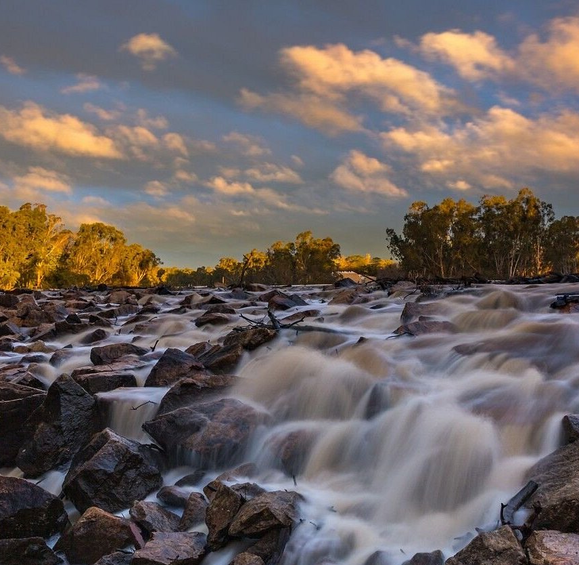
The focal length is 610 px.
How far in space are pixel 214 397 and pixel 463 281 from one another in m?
7.25

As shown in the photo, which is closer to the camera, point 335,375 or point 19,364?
point 335,375

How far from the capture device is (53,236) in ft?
164

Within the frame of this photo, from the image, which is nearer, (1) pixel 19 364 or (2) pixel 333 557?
(2) pixel 333 557

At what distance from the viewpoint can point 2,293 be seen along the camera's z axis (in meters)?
21.8

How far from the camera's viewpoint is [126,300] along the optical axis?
47.0ft

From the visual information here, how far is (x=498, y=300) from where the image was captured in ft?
25.9

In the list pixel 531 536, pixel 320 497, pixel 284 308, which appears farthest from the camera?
pixel 284 308

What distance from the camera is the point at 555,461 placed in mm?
3315

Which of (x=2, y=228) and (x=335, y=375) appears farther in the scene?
(x=2, y=228)

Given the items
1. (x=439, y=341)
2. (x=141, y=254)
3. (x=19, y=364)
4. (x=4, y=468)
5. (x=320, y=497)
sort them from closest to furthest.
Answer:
1. (x=320, y=497)
2. (x=4, y=468)
3. (x=439, y=341)
4. (x=19, y=364)
5. (x=141, y=254)

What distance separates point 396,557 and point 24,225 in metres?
48.2

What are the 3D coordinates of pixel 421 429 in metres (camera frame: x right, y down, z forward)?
(0.92, 1.02, 4.27)

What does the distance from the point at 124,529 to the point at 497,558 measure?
207 centimetres

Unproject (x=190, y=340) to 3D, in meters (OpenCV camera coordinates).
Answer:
(-1.34, 0.78, 8.27)

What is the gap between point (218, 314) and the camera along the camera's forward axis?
30.8 ft

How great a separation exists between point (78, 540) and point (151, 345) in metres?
4.66

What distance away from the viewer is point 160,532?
345 centimetres

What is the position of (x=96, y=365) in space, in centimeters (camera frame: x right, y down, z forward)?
(-216, 93, 686)

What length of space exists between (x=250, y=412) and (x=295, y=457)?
2.26ft

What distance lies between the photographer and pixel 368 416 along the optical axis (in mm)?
4745

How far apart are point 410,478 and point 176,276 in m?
61.1

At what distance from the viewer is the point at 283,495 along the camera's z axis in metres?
3.63
